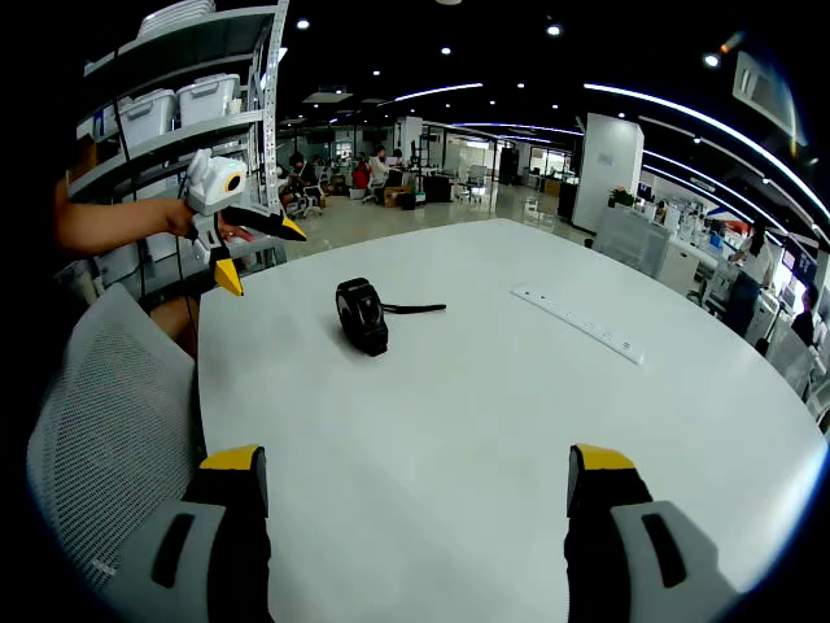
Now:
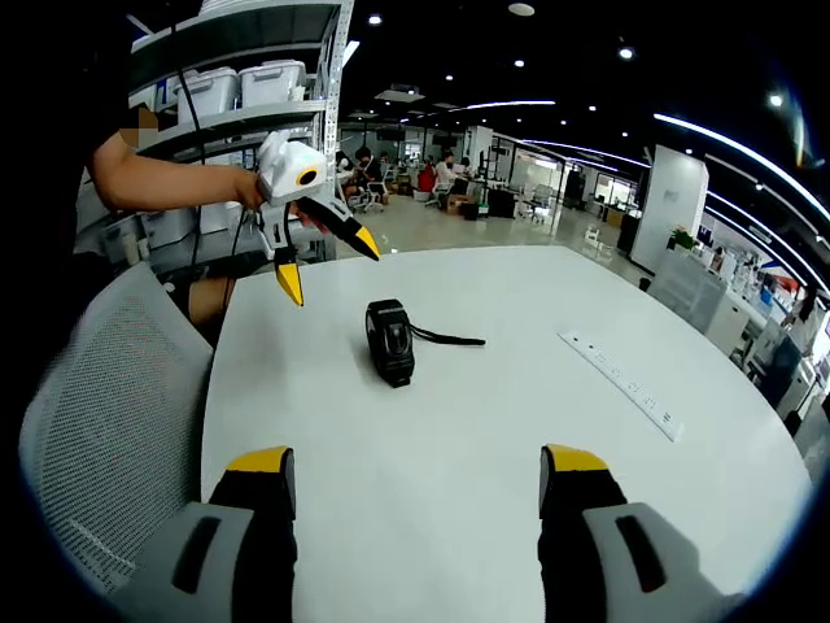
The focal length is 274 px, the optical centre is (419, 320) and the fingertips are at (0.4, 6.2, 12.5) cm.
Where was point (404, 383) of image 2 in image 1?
[382, 350]
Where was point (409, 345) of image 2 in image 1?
[380, 315]
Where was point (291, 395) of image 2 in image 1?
[274, 381]
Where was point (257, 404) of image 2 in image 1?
[243, 395]
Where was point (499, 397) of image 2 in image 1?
[469, 350]
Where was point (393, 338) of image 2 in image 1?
[366, 309]
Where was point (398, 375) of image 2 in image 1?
[377, 343]
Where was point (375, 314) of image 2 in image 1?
[346, 292]
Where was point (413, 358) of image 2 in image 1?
[385, 327]
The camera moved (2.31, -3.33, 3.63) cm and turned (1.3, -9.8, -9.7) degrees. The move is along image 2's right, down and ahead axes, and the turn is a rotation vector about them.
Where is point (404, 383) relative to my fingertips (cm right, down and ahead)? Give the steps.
In image 1: (382, 350)
Lens distortion: small
Corrected for the turn = (382, 350) rotated by (-1.3, 9.8, 9.7) degrees = (424, 353)
Parallax in y = 353 − 383 = -30 px
Pixels from centre = 353 − 320 = 33 px
Depth = (focal length × move down − pixels from centre × move ahead) ÷ parallax = (274 × (-3.33) − 33 × 3.63) ÷ (-30) = (-912.42 − 119.79) ÷ (-30) = -1032.21 ÷ (-30) = 34.4 cm
Right of the camera = (x − centre x) × depth ÷ focal length = (404 − 419) × 34.4 ÷ 274 = -1.9 cm
Down from the camera = (y − centre y) × depth ÷ focal length = (383 − 320) × 34.4 ÷ 274 = 7.9 cm
Offset = (right, down, depth) − fingertips = (-1.9, 7.9, 34.4) − (0.4, 6.2, 12.5) = (-2.3, 1.7, 21.9) cm
Between the fingers? no
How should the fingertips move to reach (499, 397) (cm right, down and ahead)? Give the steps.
In image 1: (469, 350)
Lens distortion: too large to triangulate
Depth ≈ 33.1 cm
Right of the camera ≈ 10.3 cm
Down from the camera ≈ 9.9 cm
Offset = (right, down, depth) − fingertips = (10.3, 9.9, 33.1) − (0.4, 6.2, 12.5) = (9.9, 3.7, 20.6) cm
Between the fingers? no
